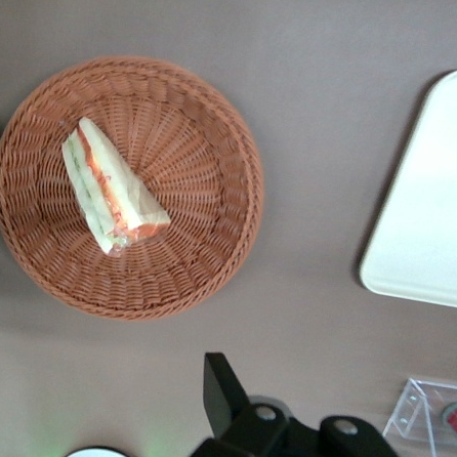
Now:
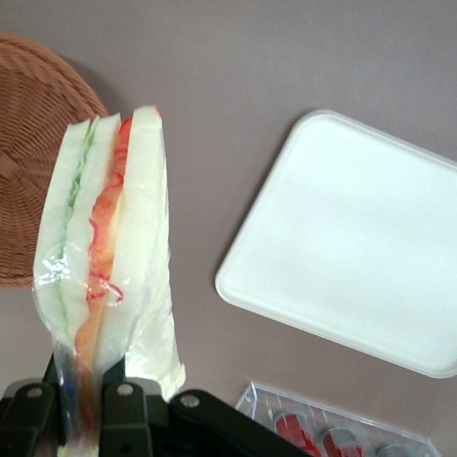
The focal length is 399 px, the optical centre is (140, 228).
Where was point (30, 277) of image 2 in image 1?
[167, 304]
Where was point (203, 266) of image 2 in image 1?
[342, 260]
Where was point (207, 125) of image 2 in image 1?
[331, 110]
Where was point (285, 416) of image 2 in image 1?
[455, 410]
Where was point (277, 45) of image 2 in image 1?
[398, 10]
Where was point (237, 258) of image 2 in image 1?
[380, 244]
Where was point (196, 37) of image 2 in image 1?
[309, 22]
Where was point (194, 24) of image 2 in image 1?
[305, 9]
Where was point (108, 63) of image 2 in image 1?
[219, 68]
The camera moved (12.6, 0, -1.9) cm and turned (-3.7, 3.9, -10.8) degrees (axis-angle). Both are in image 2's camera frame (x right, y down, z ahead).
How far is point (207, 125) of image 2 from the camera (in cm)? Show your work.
Same point in image 1: (331, 110)
Lens distortion: small
Corrected for the turn = (331, 110) rotated by (3.7, -3.9, 10.8) degrees = (322, 121)
Disparity in x = 322 - 207 = 115 px
Pixels from centre = 322 - 140 = 182 px
Depth = (focal length * move right - pixels from centre * move ahead) / disparity = (399 * 12.6 - 182 * (-1.9)) / 115 = (5027.4 - (-345.8)) / 115 = 5373.2 / 115 = 46.7 cm
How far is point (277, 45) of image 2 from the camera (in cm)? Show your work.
Same point in image 1: (398, 10)
Lens distortion: small
Corrected for the turn = (398, 10) rotated by (3.7, -3.9, 10.8) degrees = (406, 36)
Disparity in x = 406 - 277 = 129 px
Pixels from centre = 406 - 140 = 266 px
Depth = (focal length * move right - pixels from centre * move ahead) / disparity = (399 * 12.6 - 266 * (-1.9)) / 129 = (5027.4 - (-505.4)) / 129 = 5532.8 / 129 = 42.9 cm
